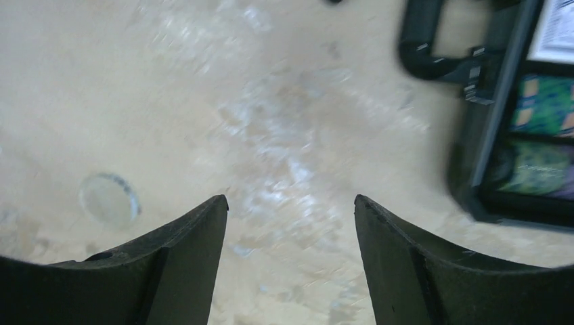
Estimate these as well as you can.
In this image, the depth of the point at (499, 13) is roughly 195 mm.
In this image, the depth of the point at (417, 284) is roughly 76 mm.
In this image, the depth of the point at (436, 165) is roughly 252 mm.
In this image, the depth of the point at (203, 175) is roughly 275 mm.
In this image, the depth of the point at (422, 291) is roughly 73 mm.
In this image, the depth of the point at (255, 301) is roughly 309 mm.
